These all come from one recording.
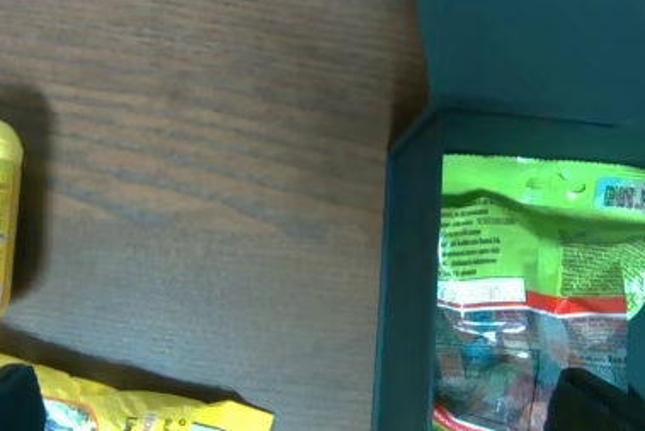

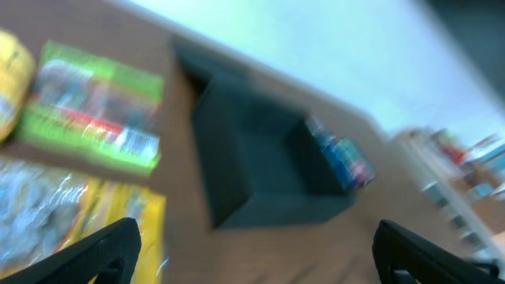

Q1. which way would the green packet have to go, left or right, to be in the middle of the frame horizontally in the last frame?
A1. right

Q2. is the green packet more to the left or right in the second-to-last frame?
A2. right

